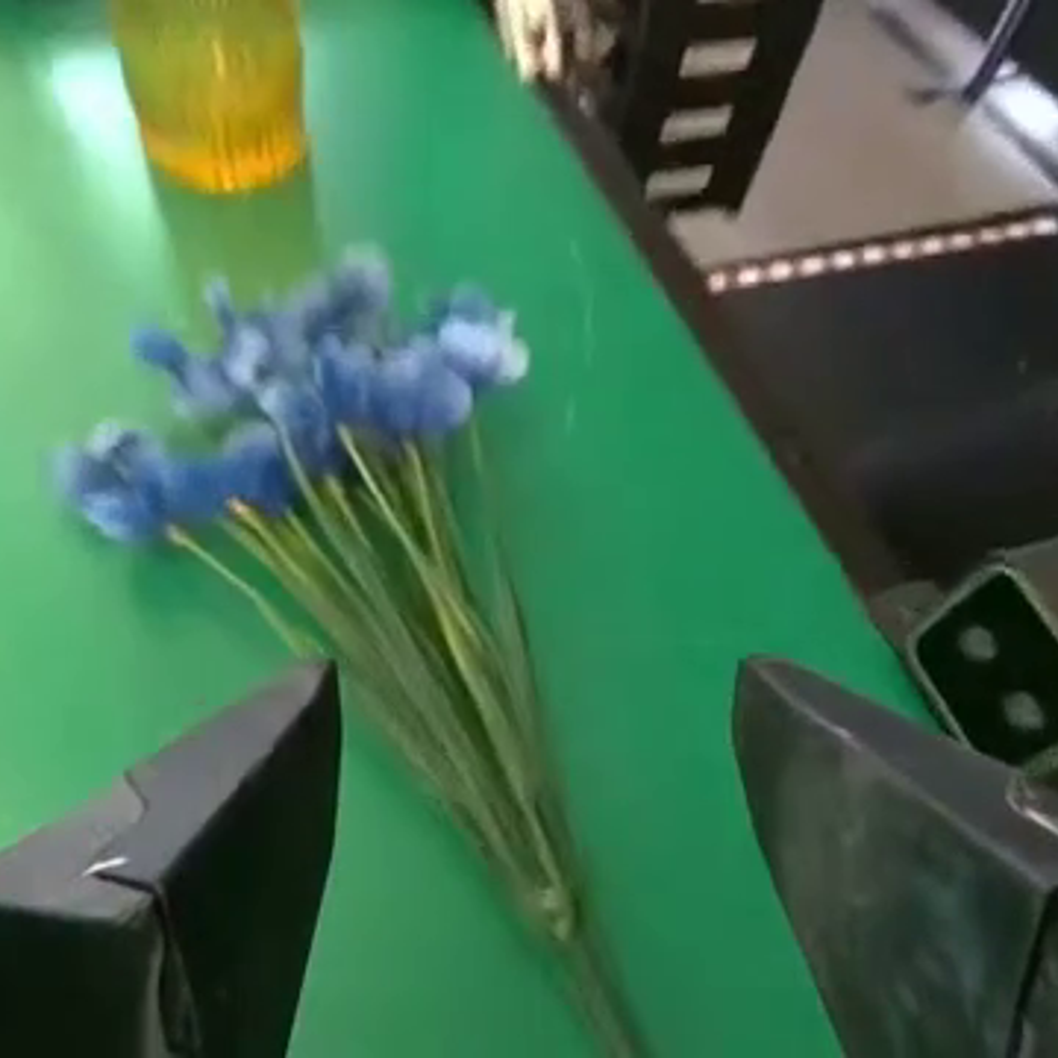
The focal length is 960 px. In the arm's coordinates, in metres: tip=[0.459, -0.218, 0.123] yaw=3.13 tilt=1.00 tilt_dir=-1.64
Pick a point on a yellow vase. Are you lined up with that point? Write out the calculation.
Yellow vase: pixel (210, 48)
Where the gripper would land if lowered straight down: (449, 959)
Error right in the image ≈ -0.083 m
Error up in the image ≈ 0.261 m
Image right, in the arm's axes = (cos(yaw), sin(yaw)) = (cos(3.13), sin(3.13)) = (-1.000, 0.012)
Image up, in the arm's axes = (-sin(yaw), cos(yaw)) = (-0.012, -1.000)
Move = error right × image right + error up × image up = -0.083 × (-1.000, 0.012) + 0.261 × (-0.012, -1.000) = (0.080, -0.262) m
Target = tip + move = (0.459, -0.218) + (0.080, -0.262) = (0.539, -0.480) m
Length of the move = √(0.080² + (-0.262)²) = 0.274 m
Lined up (within 0.02 m)? 0.274 ≥ 0.02, so no
